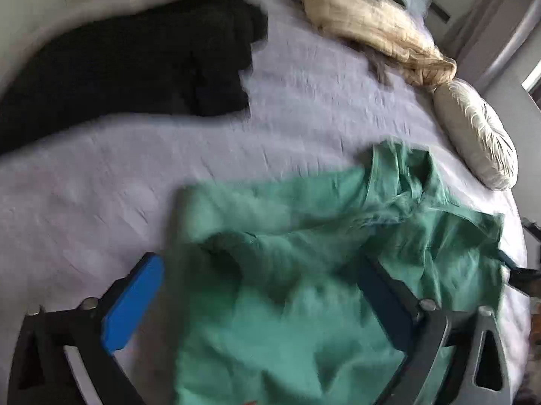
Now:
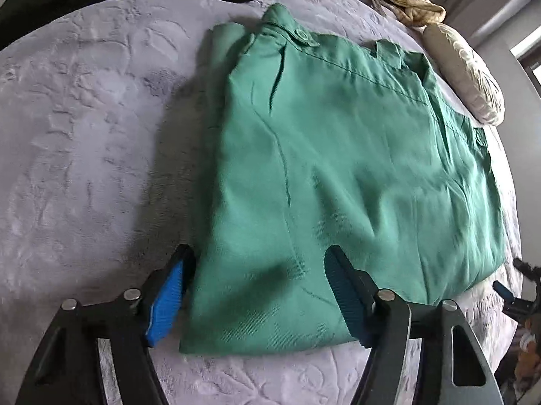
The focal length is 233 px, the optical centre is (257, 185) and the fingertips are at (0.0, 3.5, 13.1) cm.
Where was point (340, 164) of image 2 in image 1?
[301, 347]
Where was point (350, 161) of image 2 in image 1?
[311, 340]
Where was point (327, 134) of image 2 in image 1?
[290, 322]
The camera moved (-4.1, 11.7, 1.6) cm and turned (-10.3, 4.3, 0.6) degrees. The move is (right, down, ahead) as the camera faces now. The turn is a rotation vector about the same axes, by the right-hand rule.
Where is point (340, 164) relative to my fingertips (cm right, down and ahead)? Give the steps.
Same point in image 1: (301, 347)
Lens distortion: too large to triangulate
Depth by eye ≈ 16.8 cm
Right of the camera ≈ 6.3 cm
Down from the camera ≈ -1.6 cm
Offset = (right, down, depth) − fingertips = (6.3, -1.6, 16.8) − (0.0, 3.5, 13.1) = (6.3, -5.1, 3.7) cm
Would closing now pinch that exact spot? no
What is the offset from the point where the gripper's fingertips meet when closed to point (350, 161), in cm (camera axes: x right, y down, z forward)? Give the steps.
Same point in image 1: (311, 340)
Lens distortion: too large to triangulate
Depth by eye ≈ 17.3 cm
Right of the camera ≈ 7.3 cm
Down from the camera ≈ -1.9 cm
Offset = (right, down, depth) − fingertips = (7.3, -1.9, 17.3) − (0.0, 3.5, 13.1) = (7.3, -5.4, 4.2) cm
Would closing now pinch that exact spot? no
